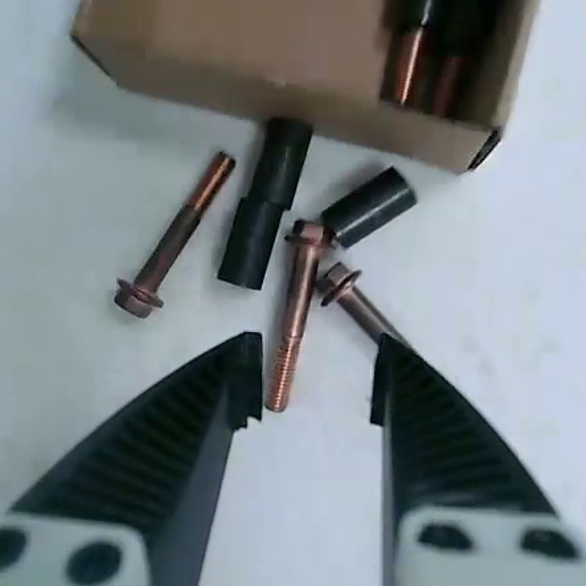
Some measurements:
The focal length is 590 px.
Held up as a printed transparency and seen from its reverse side, which side of the long black sleeve seen at (261, 209) would the short sleeve seen at (373, 207) be on, right or left?
left
Suppose a bug flipped the camera feed horizontally. Would the long black sleeve seen at (261, 209) then show up to the left or right of the short sleeve seen at (373, 207)?
right
